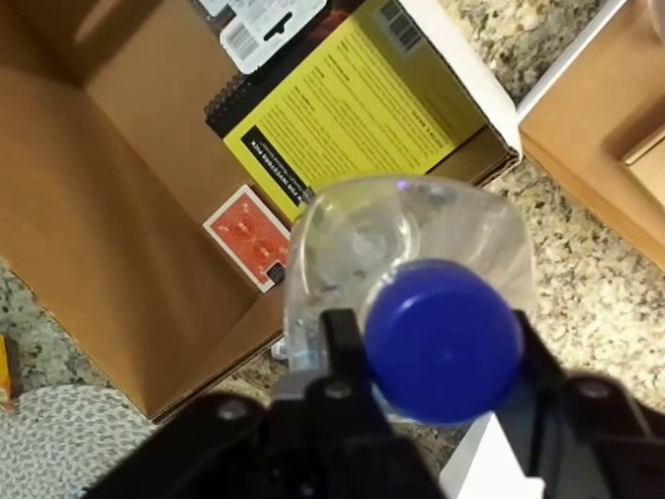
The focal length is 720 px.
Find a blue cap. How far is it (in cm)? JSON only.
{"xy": [440, 326], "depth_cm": 14.8}
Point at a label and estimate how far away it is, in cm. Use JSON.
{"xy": [370, 112], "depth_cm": 60.8}
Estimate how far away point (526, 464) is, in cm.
15.4
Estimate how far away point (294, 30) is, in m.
0.614
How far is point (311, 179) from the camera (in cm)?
64.8
